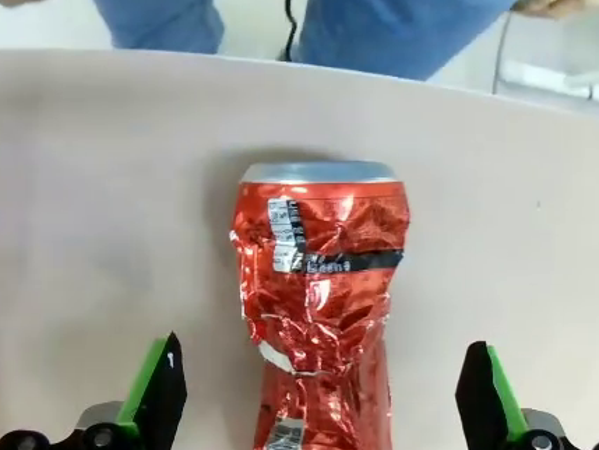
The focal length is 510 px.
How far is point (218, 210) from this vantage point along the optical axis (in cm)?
18.6

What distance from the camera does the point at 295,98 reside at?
0.631 ft

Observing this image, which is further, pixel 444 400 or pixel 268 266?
pixel 444 400

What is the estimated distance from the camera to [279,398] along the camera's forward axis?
153 mm

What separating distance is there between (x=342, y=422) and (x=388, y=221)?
0.208 ft

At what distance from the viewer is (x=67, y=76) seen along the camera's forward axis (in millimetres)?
169

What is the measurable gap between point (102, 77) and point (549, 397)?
0.265 metres

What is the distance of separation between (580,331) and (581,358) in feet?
0.055

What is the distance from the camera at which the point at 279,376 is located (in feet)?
0.504

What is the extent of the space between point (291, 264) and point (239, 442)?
88mm

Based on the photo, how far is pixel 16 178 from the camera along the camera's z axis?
0.160m

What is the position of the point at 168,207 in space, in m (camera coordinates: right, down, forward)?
(-0.048, -0.006, 0.180)

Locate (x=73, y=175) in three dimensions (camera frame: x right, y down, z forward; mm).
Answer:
(-81, -18, 168)

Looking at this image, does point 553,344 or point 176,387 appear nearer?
point 176,387

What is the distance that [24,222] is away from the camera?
0.527 ft

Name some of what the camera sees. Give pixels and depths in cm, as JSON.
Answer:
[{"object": "crushed red can", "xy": [321, 294], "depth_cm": 14.4}]

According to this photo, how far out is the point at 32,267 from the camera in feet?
0.528
